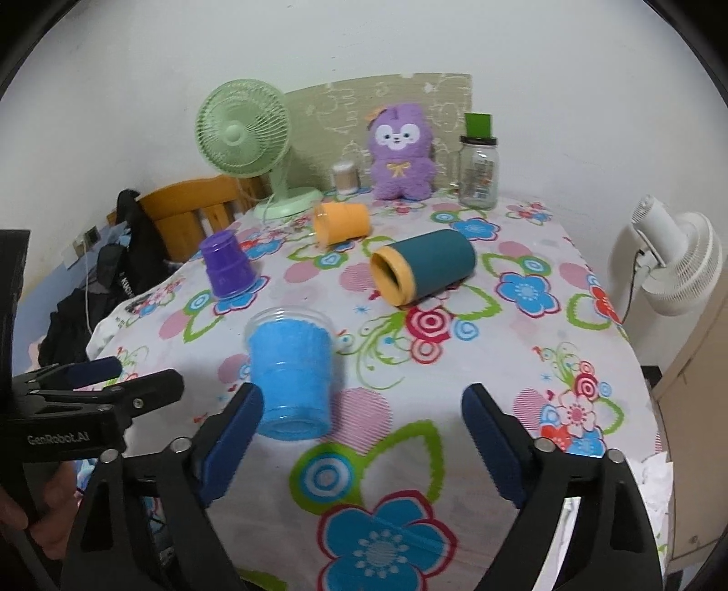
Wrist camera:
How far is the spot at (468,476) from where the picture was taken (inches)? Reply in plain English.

The spot at (468,476) is at a depth of 6.1 in.

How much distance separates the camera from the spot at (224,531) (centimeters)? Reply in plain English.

From the viewpoint of this photo, the spot at (224,531) is 13.6 cm away.

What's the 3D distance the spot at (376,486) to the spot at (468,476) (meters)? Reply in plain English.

The distance from the spot at (376,486) to the spot at (468,476) is 0.062 m.

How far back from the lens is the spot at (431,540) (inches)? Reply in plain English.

From the viewpoint of this photo, the spot at (431,540) is 4.9 in away.

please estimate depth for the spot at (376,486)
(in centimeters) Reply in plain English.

Relative to the camera, the spot at (376,486) sits at a depth of 16.1 cm.

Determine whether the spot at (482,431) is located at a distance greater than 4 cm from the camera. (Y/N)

Y.

